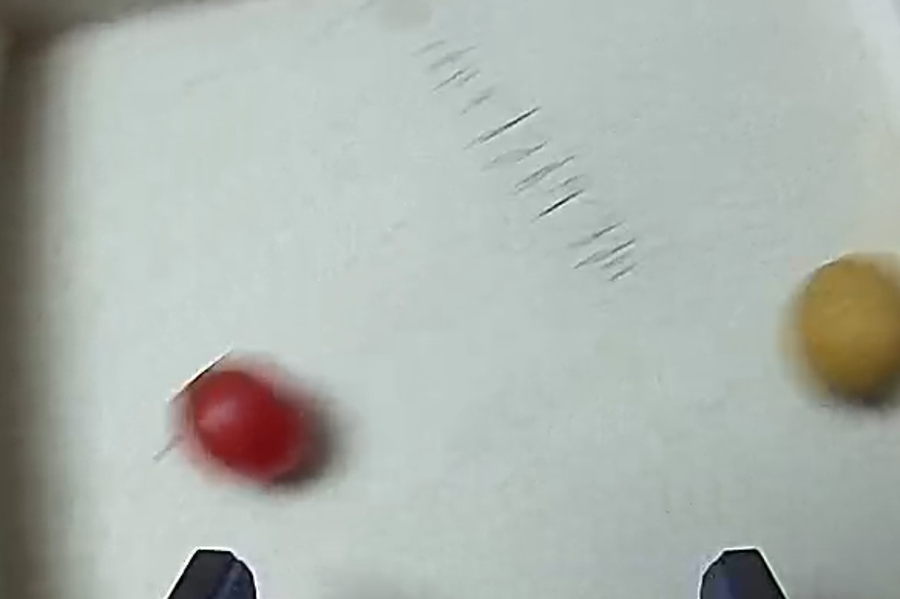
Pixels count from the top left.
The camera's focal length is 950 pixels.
Query: From the viewpoint of someone looking back toward the camera, is the red cherry tomato at (244, 422) on their left or right?
Result: Right.
Query: If this photo were rotated 90 degrees counterclockwise, would the red cherry tomato at (244, 422) end up nearer the top or bottom?
Result: Bottom.
